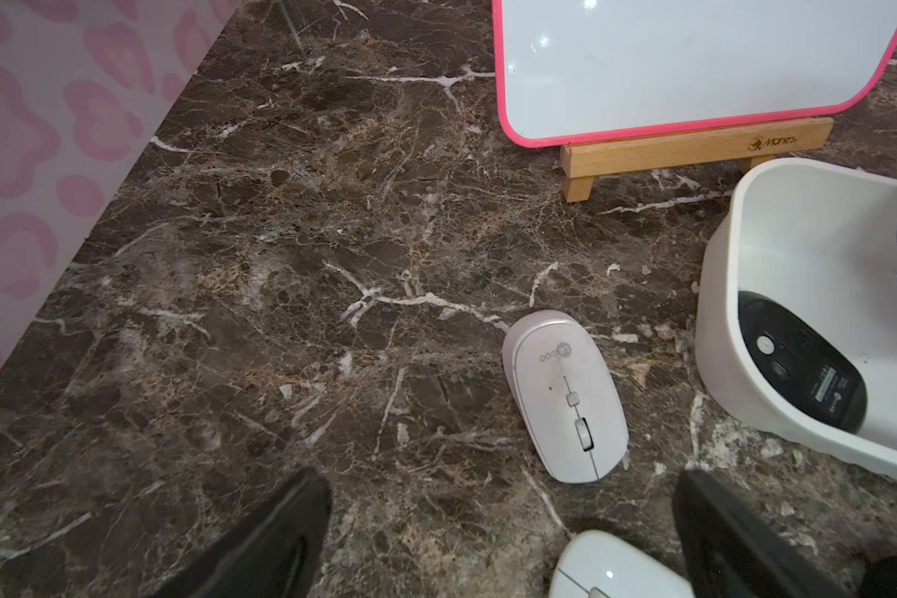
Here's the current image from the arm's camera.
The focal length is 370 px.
Q1. What's the distance to the white mouse @ (x=614, y=578) from the camera position (inches)?
A1. 7.3 inches.

Q2. What's the distance to the pale mouse @ (x=564, y=401) from the camera position (inches)?
A2. 8.3 inches.

Q3. What's the distance to the storage box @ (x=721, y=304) from the camera position (inches)?
A3. 8.0 inches.

Q4. What's the distance to the wooden easel from the camera position (inches)?
A4. 10.0 inches.

Q5. The pale mouse @ (x=564, y=401) on the left side of the tool? True or false?
A5. False.

Q6. What's the left-right separation from the fingertips to the wooden easel (inches)?
A6. Right by 5.2 inches.

